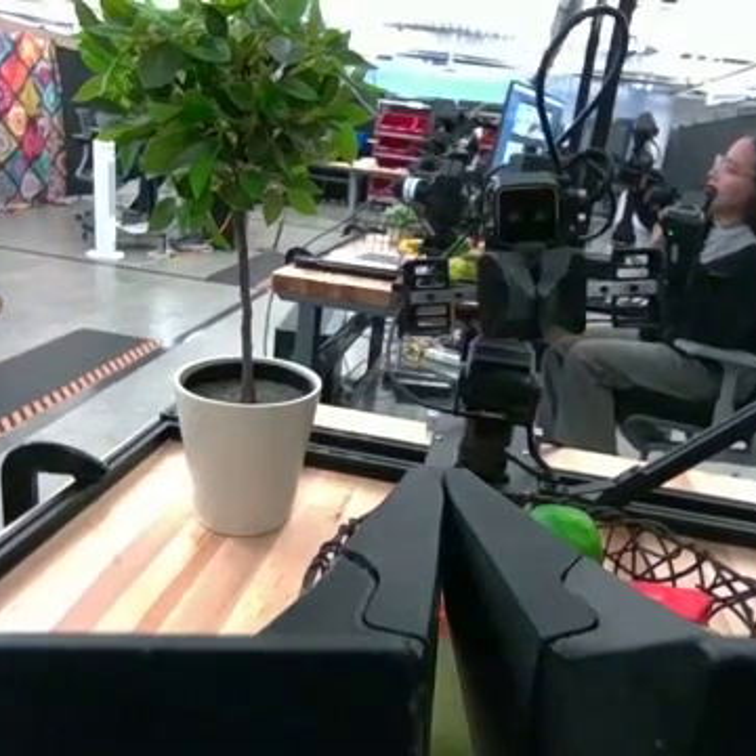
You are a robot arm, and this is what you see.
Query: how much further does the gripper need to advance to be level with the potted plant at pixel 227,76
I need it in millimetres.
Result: approximately 402 mm
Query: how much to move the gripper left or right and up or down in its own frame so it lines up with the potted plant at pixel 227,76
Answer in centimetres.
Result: left: 12.0 cm, then up: 9.4 cm
